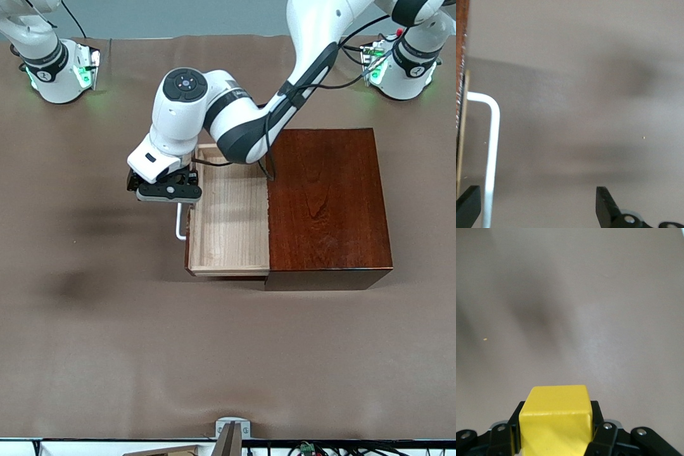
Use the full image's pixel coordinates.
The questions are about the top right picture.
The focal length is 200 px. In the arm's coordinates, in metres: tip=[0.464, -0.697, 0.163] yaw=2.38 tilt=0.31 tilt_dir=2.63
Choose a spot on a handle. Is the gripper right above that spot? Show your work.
Handle: at (491, 167)
Where the gripper would land: (514, 159)
Error right in the picture: about -0.038 m
Error up in the picture: about -0.011 m
Picture right, in the arm's axes = (cos(yaw), sin(yaw)) = (cos(2.38), sin(2.38)) = (-0.724, 0.690)
Picture up, in the arm's axes = (-sin(yaw), cos(yaw)) = (-0.690, -0.724)
Move = error right * picture right + error up * picture up = -0.038 * (-0.724, 0.690) + (-0.011) * (-0.690, -0.724) = (0.035, -0.018) m
Goal = tip + move = (0.464, -0.697) + (0.035, -0.018) = (0.499, -0.715) m
Length of the move = sqrt(0.035^2 + (-0.018)^2) = 0.039 m
Lined up (within 0.02 m)? 0.039 >= 0.02, so no
